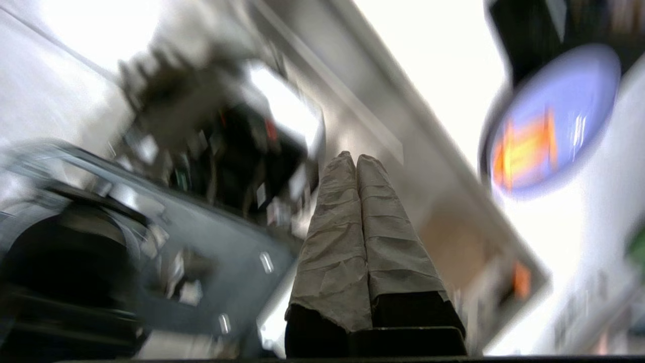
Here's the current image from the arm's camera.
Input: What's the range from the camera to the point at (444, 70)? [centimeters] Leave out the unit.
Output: 34.0
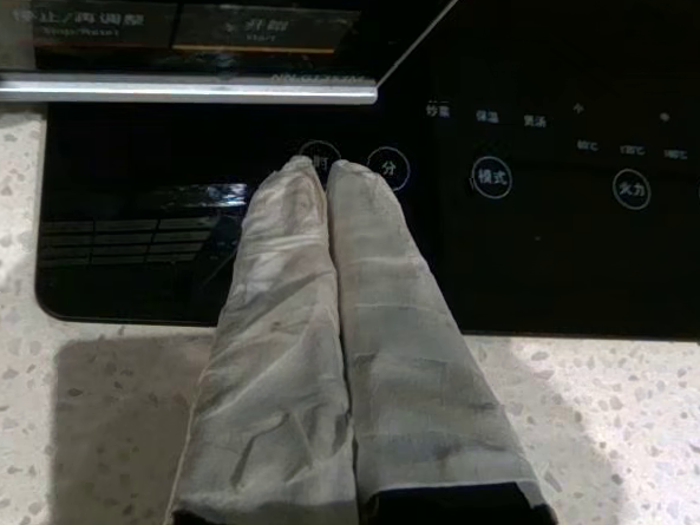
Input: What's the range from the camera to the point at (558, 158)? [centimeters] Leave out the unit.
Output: 23.6
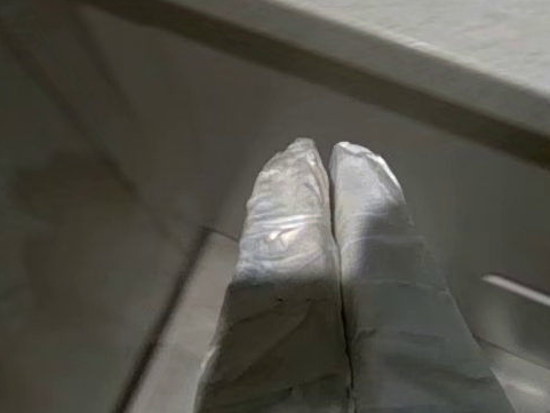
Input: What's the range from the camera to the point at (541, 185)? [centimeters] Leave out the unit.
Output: 39.9
